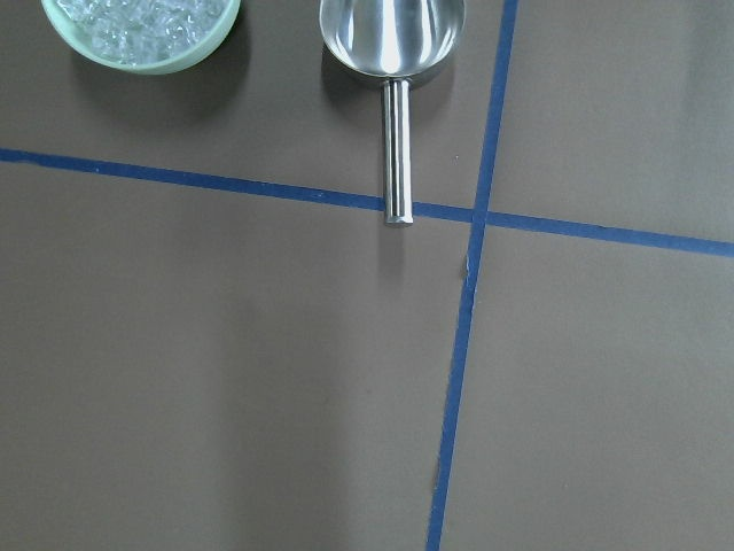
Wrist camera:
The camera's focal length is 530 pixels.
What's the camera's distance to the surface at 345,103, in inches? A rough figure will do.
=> The surface at 345,103 sits 15 inches from the camera.
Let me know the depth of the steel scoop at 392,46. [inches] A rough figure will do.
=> From where the picture was taken, the steel scoop at 392,46 is about 14 inches away.
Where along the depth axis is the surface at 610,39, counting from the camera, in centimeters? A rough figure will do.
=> From where the picture was taken, the surface at 610,39 is about 38 centimeters away.
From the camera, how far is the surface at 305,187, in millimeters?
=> The camera sees the surface at 305,187 at a depth of 390 millimeters.
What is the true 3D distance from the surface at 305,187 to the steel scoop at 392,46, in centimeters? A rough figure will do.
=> The actual distance between the surface at 305,187 and the steel scoop at 392,46 is close to 11 centimeters.
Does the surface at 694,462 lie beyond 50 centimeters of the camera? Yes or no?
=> No
